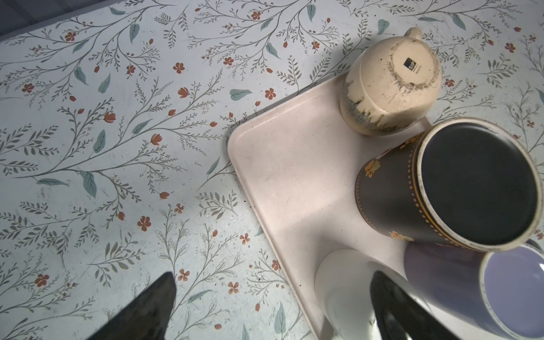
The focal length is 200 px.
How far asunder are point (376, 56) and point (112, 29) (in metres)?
0.382

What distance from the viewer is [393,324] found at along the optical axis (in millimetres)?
79

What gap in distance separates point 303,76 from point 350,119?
0.098m

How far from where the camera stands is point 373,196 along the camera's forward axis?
8.70 inches

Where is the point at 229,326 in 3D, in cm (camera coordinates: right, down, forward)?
(-4.9, 17.3, 23.2)

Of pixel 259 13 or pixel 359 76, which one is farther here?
pixel 259 13

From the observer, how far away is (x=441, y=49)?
318 millimetres

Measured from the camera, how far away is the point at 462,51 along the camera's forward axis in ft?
1.042

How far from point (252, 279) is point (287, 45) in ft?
1.052

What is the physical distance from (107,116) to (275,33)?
10.79 inches

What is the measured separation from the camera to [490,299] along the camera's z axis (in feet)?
0.539

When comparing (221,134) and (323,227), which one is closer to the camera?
(323,227)

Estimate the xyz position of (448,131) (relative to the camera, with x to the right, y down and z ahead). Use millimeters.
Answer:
(147, -30, 164)

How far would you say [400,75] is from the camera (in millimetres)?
198

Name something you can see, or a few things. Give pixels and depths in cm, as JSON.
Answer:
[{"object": "cream mug", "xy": [389, 83], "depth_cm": 20.1}, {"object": "black mug", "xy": [475, 183], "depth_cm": 15.7}]

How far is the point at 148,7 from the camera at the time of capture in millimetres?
314

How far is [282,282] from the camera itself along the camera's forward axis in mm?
243

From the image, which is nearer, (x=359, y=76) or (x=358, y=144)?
(x=359, y=76)
